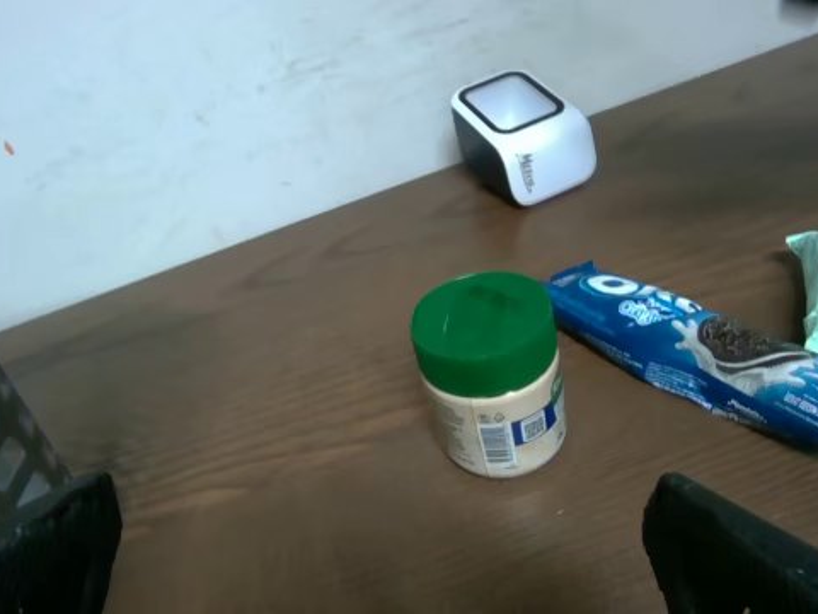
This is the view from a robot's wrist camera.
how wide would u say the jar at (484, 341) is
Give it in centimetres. It's about 6.0 centimetres across.
